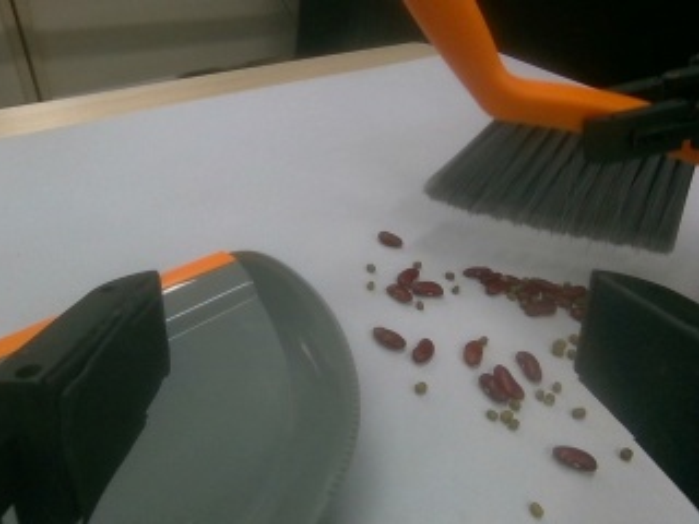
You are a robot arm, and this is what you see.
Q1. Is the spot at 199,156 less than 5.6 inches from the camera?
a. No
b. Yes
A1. a. No

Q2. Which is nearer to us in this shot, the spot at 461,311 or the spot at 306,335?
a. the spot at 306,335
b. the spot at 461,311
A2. a. the spot at 306,335

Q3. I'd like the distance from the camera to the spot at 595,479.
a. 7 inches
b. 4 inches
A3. a. 7 inches

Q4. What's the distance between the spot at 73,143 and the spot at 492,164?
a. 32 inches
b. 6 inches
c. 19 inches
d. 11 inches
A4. d. 11 inches

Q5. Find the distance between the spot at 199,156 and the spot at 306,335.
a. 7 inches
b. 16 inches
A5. a. 7 inches

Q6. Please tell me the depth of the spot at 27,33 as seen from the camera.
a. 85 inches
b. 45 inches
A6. b. 45 inches

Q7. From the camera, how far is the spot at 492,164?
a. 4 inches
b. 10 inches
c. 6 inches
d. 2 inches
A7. b. 10 inches

